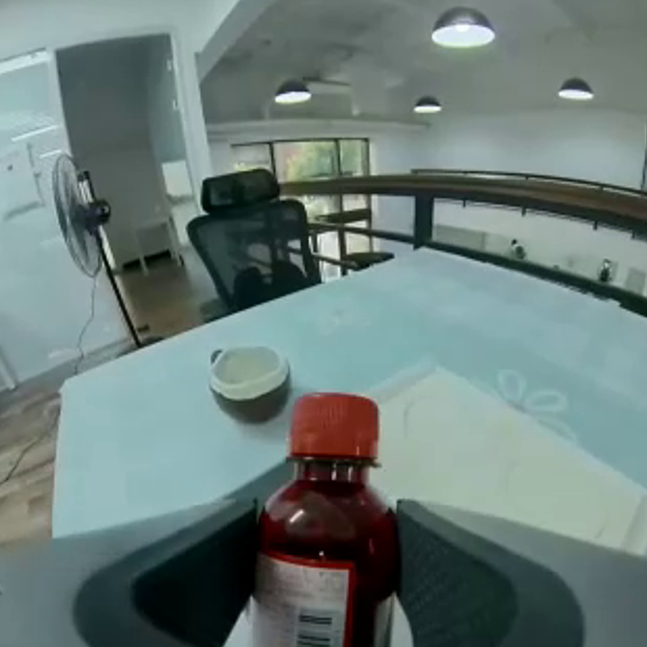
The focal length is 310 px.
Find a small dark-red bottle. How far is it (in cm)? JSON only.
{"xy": [322, 608], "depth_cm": 7.7}
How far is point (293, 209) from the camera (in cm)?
138.7
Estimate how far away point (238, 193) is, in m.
1.30
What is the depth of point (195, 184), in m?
2.34
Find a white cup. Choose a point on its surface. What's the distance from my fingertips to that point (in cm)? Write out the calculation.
Where the fingertips would meet: at (304, 489), depth ≈ 10.7 cm
White cup: at (249, 380), depth ≈ 38.3 cm
Forward = object depth − fingertip depth = 38.3 − 10.7 = 27.6 cm
Right of the fingertips ≈ -8.5 cm
Down from the fingertips ≈ -0.4 cm
Distance = √(forward² + right² + down²) = √(27.6² + (-8.5)² + (-0.4)²) = 28.9 cm
